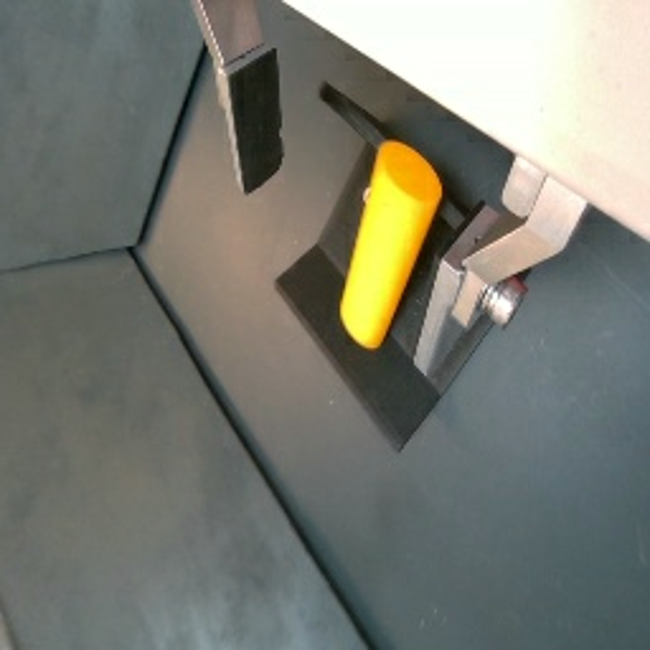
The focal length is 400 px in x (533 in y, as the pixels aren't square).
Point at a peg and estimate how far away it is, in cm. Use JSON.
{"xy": [389, 242], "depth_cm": 19.6}
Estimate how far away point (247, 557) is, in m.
0.315
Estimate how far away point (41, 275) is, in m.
0.409
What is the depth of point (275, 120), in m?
0.159
